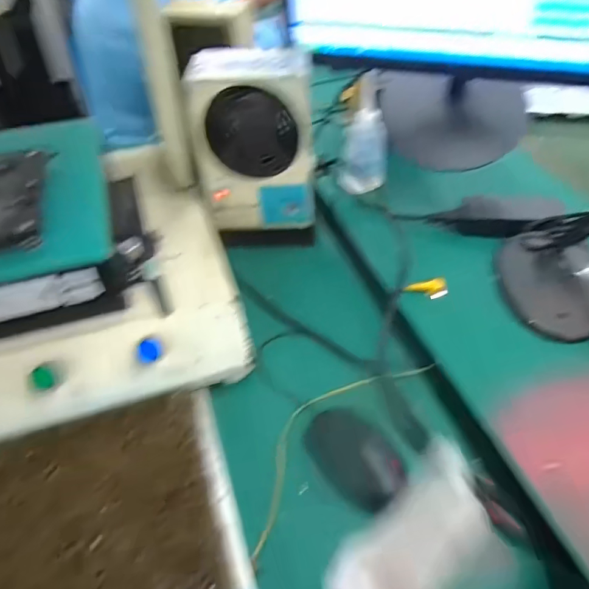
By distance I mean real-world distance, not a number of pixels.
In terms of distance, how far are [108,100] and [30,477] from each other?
1.066 metres

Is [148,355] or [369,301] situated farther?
[369,301]

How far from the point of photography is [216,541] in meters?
0.382

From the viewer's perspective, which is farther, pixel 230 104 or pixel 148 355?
pixel 230 104

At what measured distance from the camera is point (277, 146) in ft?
1.899

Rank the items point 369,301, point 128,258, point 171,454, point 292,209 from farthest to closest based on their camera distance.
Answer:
point 292,209
point 369,301
point 128,258
point 171,454

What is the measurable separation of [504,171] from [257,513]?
524 millimetres

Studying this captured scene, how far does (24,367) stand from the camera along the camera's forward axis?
0.455 meters

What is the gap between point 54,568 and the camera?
36.2cm

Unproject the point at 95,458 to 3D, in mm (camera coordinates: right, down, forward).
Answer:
(-184, 151, 427)

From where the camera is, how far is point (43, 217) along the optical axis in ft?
1.610

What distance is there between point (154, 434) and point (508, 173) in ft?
1.788

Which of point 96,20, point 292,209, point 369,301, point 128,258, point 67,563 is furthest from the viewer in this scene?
point 96,20

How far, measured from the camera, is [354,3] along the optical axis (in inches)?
20.25

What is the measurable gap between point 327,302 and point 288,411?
0.524 feet

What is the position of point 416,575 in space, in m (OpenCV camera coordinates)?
(0.054, 0.124, 0.204)

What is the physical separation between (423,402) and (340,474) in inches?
4.54

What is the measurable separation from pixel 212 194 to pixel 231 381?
0.890ft

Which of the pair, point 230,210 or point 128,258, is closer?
point 128,258

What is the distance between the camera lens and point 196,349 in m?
0.485

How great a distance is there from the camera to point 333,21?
53.4cm

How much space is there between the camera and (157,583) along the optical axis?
352mm

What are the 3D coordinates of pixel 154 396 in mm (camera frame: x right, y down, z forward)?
(-144, 105, 475)
